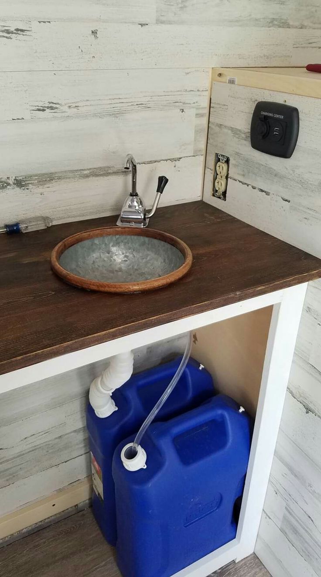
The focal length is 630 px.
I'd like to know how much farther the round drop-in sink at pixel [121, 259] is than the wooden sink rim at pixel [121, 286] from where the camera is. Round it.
Looks like 0.3 metres.
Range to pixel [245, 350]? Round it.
1.7 metres or so.
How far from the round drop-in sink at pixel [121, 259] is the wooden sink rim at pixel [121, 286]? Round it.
I get 0.3 metres.
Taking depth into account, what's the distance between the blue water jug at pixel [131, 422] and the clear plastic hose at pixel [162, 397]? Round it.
It comes to 0.1 metres.
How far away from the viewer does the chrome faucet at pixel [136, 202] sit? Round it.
The depth is 1.6 metres.
